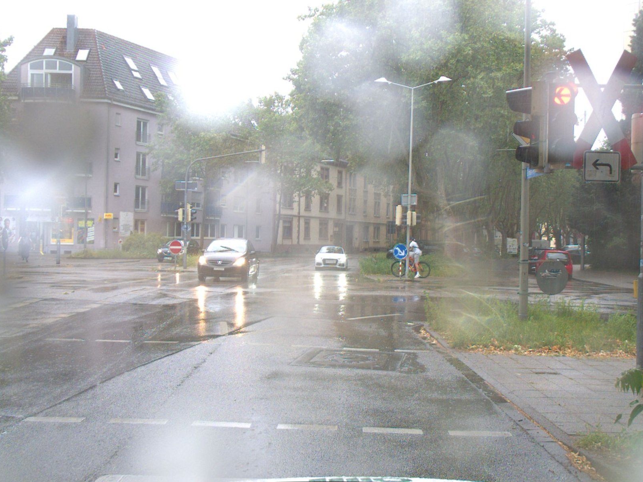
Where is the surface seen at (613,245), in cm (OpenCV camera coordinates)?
(2057, 28, 4557)

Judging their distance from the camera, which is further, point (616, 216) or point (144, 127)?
point (144, 127)

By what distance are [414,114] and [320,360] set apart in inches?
1196

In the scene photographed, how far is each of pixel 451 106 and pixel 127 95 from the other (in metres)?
29.6

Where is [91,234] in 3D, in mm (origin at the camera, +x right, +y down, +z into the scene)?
(-18677, -482, 52775)

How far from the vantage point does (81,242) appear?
52.8 meters

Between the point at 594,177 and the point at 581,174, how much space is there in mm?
150

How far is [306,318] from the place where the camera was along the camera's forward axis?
12.1 metres

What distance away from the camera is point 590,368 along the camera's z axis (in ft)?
25.3

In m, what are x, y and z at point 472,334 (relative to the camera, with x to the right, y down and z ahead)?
(2.29, 1.34, 9.79)

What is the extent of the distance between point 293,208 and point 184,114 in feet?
76.7

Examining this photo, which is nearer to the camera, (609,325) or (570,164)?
(570,164)

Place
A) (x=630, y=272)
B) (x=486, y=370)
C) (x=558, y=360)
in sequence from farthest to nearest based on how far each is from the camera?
(x=630, y=272)
(x=558, y=360)
(x=486, y=370)

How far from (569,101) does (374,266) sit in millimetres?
25672

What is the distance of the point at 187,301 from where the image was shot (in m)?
29.8

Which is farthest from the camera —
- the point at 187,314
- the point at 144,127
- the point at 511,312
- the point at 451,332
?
the point at 144,127

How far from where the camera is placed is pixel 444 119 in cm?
3450

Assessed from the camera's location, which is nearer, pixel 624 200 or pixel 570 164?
pixel 570 164

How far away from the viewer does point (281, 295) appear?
16307 mm

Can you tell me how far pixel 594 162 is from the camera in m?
6.98

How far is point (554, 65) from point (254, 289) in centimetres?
1267

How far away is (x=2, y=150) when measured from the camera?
3683cm

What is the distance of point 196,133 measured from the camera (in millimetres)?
53743
